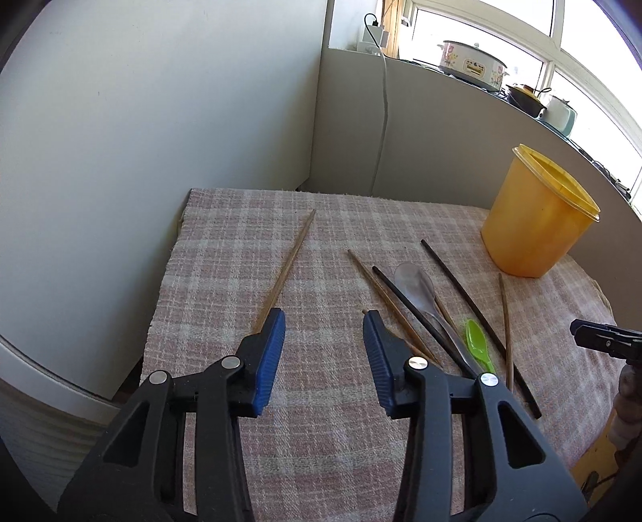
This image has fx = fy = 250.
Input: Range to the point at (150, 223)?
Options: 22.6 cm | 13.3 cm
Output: 22.6 cm
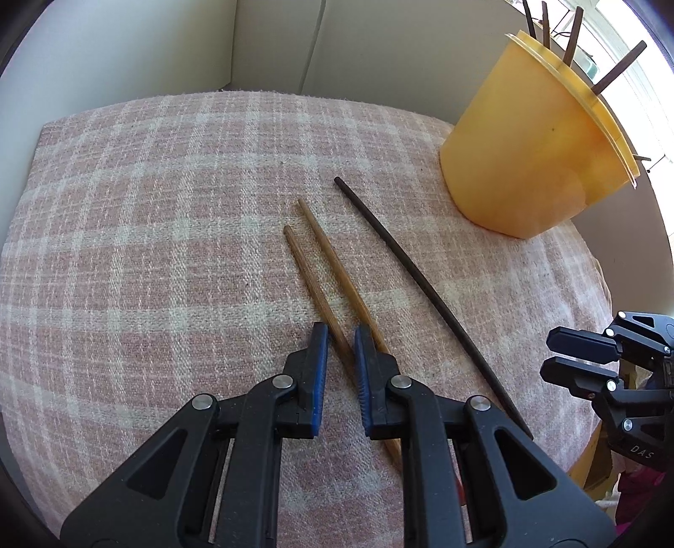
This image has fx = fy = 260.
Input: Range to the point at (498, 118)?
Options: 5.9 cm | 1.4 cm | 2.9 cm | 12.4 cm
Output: 12.4 cm
